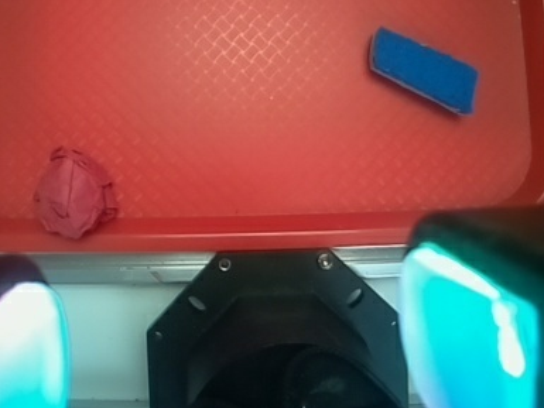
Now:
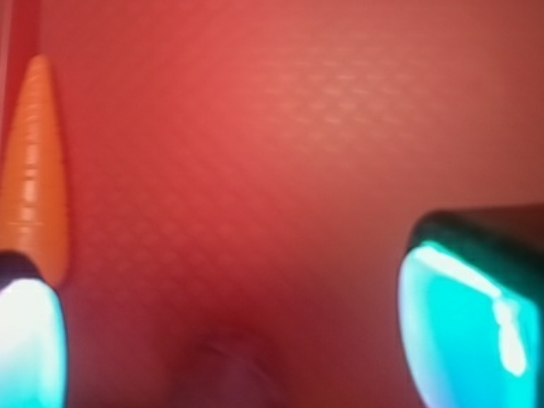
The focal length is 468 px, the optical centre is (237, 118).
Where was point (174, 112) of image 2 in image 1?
[48, 30]
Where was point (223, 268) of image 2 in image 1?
[82, 130]
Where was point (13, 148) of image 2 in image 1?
out of view
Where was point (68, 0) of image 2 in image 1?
out of view
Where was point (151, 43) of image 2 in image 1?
out of view
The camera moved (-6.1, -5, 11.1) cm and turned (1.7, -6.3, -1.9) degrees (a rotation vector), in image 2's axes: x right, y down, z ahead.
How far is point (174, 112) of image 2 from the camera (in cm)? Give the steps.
Same point in image 1: (48, 30)
Lens distortion: small
Corrected for the turn = (48, 30) rotated by (-1.7, 6.3, 1.9) degrees = (109, 42)
Disparity in y = 42 - 112 = -70 px
Pixels from centre = 42 - 118 = -76 px
Depth = (focal length * move down - pixels from centre * move ahead) / disparity = (468 * (-5) - (-76) * 11.1) / (-70) = (-2340 - (-843.6)) / (-70) = -1496.4 / (-70) = 21.4 cm
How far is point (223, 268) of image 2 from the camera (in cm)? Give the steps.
Same point in image 1: (82, 130)
Lens distortion: small
Corrected for the turn = (82, 130) rotated by (-1.7, 6.3, 1.9) degrees = (137, 139)
Disparity in y = 139 - 268 = -129 px
Pixels from centre = 139 - 118 = 21 px
Depth = (focal length * move down - pixels from centre * move ahead) / disparity = (468 * (-5) - 21 * 11.1) / (-129) = (-2340 - 233.1) / (-129) = -2573.1 / (-129) = 19.9 cm
